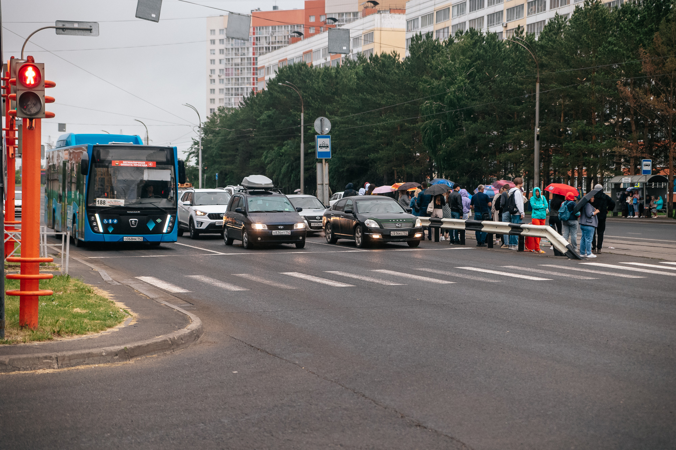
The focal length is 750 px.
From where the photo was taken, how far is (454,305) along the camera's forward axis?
10.5 metres

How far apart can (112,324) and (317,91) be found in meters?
68.4

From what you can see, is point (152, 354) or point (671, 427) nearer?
point (671, 427)

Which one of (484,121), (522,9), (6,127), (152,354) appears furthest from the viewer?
(522,9)

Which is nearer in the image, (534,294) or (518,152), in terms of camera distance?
(534,294)

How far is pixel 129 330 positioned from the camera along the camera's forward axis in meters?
7.89

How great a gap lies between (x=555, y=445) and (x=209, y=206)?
2323 centimetres

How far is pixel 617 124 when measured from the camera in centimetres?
4766

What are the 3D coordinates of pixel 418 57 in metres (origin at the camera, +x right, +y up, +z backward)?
(6.68, 13.86, -62.50)

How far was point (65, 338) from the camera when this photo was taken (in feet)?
24.5

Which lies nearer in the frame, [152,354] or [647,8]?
[152,354]

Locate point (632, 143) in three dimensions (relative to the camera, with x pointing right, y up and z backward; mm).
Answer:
(17352, 4773, -44406)

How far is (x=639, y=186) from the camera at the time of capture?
4422cm

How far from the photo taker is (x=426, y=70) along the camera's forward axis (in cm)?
6272

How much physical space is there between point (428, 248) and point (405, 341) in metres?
13.3

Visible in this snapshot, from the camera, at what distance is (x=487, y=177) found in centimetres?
5753

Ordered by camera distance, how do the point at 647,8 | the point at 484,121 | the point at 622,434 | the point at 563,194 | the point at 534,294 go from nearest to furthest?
the point at 622,434, the point at 534,294, the point at 563,194, the point at 647,8, the point at 484,121

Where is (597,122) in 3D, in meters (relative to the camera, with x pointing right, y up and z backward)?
(16.71, 6.61, -48.56)

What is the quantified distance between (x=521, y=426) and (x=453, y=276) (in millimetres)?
9382

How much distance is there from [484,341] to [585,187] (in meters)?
55.6

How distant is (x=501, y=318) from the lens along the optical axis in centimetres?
937

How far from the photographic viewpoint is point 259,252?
68.1 ft

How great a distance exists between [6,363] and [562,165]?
45.3 m
